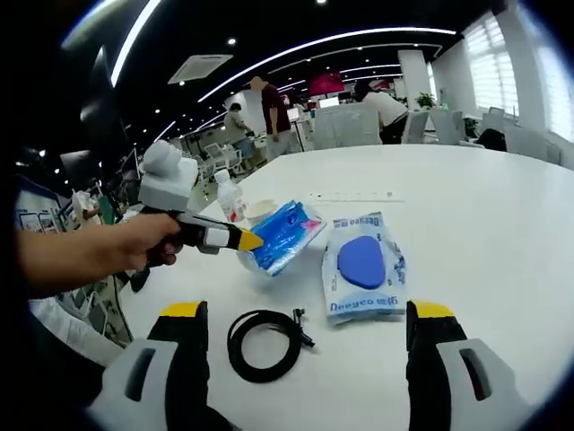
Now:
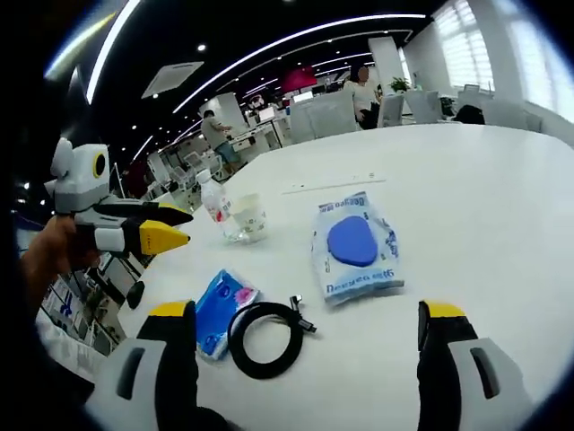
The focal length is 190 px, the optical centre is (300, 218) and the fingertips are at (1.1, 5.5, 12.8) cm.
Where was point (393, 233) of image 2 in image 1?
[403, 259]
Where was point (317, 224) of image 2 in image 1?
[329, 238]
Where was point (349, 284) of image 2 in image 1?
[352, 306]
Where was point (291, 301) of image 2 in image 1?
[293, 313]
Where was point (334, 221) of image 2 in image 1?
[347, 238]
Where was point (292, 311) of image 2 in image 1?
[294, 323]
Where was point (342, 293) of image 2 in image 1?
[344, 313]
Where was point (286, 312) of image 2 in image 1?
[287, 323]
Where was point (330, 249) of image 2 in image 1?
[339, 266]
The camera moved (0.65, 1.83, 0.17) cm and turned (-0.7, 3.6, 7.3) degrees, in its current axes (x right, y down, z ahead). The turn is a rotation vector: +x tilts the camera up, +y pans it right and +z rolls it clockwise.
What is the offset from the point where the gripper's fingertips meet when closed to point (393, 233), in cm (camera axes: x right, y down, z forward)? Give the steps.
In image 1: (403, 259)
Lens distortion: too large to triangulate
Depth by eye ≈ 28.2 cm
Right of the camera ≈ 15.1 cm
Down from the camera ≈ 2.5 cm
From the fingertips = (right, down, depth) − fingertips = (15.1, 2.5, 28.2) − (1.1, 5.5, 12.8) = (14.0, -3.0, 15.4) cm
Is that point where the fingertips would close? no
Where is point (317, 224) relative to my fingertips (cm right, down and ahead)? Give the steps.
In image 1: (329, 238)
Lens distortion: small
Without the rotation = (329, 238) rotated by (0.7, -3.6, -7.3) degrees = (319, 232)
Shift in y = 232 − 224 = 8 px, too small to triangulate
Depth by eye ≈ 37.5 cm
Right of the camera ≈ 3.2 cm
Down from the camera ≈ 1.1 cm
From the fingertips = (right, down, depth) − fingertips = (3.2, 1.1, 37.5) − (1.1, 5.5, 12.8) = (2.1, -4.4, 24.7) cm
Is that point where the fingertips would close? no
